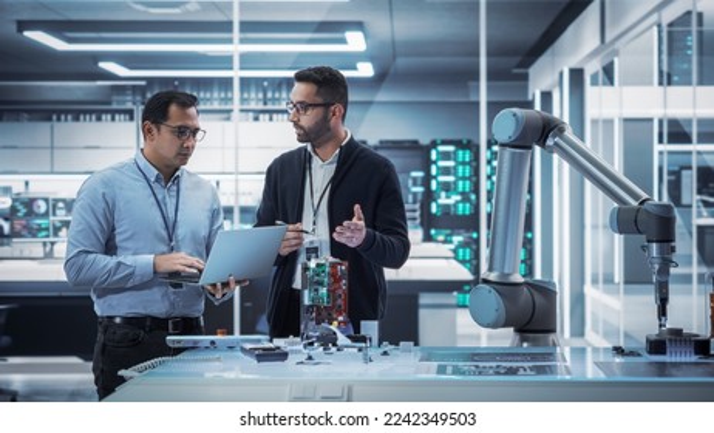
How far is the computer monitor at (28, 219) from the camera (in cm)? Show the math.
Opposite edges: (30, 196), (30, 237)
Real span ≈ 26.1 cm
Apparent span = 237 - 196 = 41 px
Focal length ≈ 1000 px
Depth = focal length · real span / apparent span = 1000 · 26.1 / 41 = 636.6 cm
